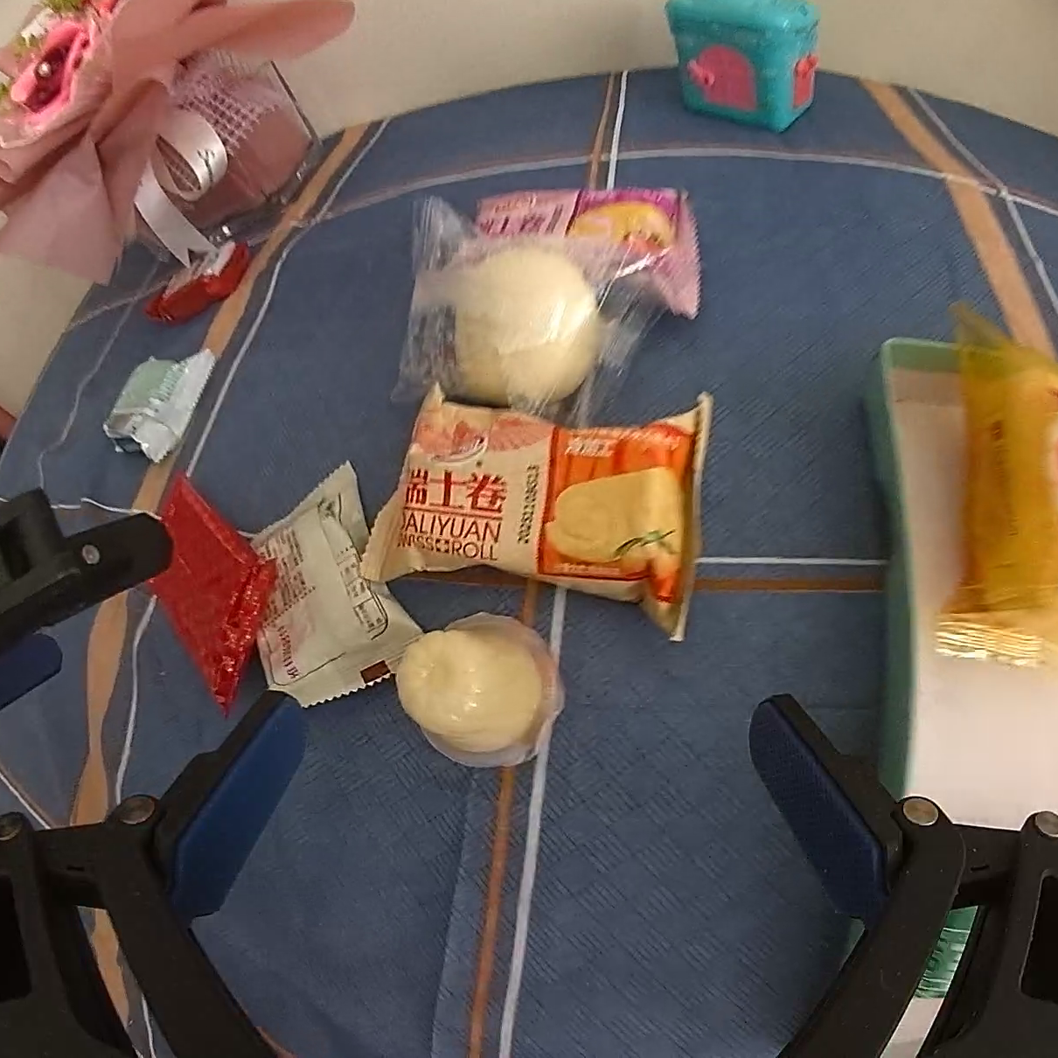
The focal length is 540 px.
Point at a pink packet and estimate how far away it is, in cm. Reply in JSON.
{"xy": [651, 223], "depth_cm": 17.3}
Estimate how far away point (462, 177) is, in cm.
26.6
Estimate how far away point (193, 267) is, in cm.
29.2
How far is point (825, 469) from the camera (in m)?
0.154
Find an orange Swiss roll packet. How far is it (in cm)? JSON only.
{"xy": [593, 507], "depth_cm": 13.8}
